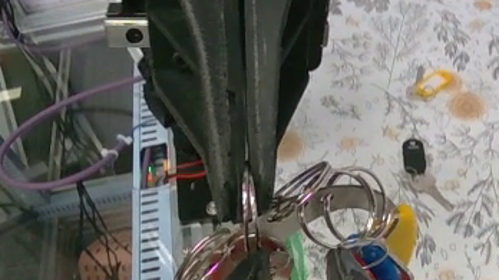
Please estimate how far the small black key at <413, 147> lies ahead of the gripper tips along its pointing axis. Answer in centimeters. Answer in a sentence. That'd be 32.2 cm.
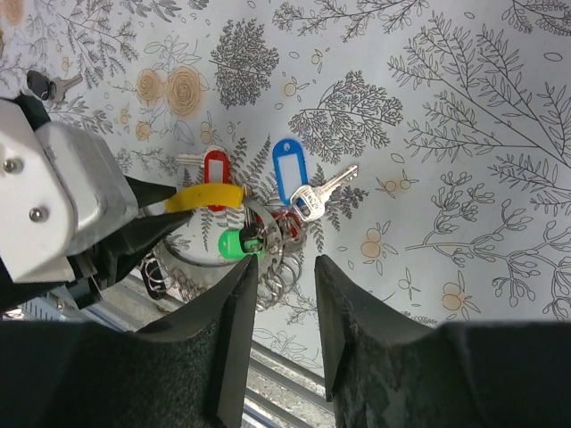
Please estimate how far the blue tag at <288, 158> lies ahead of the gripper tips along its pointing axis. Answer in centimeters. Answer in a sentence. That'd be 11.0 cm.
